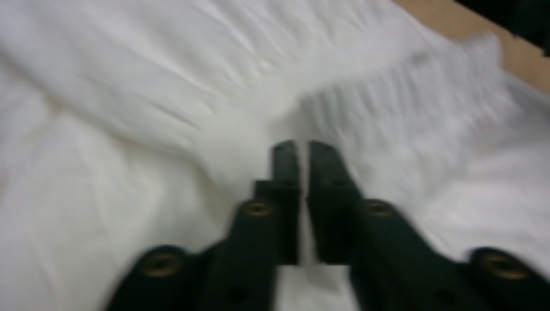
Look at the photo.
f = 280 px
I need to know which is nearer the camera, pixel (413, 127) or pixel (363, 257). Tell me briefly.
Pixel (363, 257), I think.
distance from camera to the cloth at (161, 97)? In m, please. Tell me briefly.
Close to 0.220m.
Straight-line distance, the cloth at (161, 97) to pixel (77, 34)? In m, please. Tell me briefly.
Around 0.115m.
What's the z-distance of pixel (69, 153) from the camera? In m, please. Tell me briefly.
0.193m or so.
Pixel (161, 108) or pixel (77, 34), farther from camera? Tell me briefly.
Pixel (77, 34), I'd say.
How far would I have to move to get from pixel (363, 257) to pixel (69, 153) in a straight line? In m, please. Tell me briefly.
Roughly 0.208m.
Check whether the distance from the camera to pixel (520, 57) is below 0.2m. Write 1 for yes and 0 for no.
0
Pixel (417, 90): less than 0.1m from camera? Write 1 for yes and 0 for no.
0
